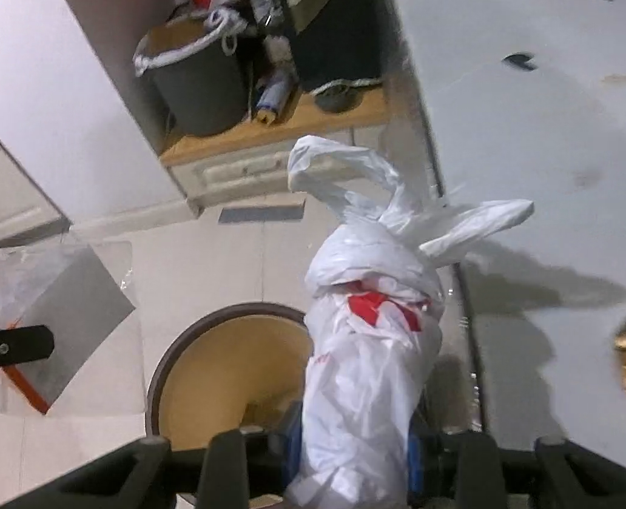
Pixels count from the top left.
Query: Estimate the distance from the camera to the round brown-rimmed bin at pixel <224, 358>. Measure in centimeters. Digits only.
Result: 57.5
Query: I'm wondering how far the round brown-rimmed bin at pixel <224, 358> is from point <240, 506>. Measure in centimeters. Digits only.
Result: 53.1
Query: please estimate depth for point <436, 128>
Measure in centimeters. Digits only.
Result: 29.2
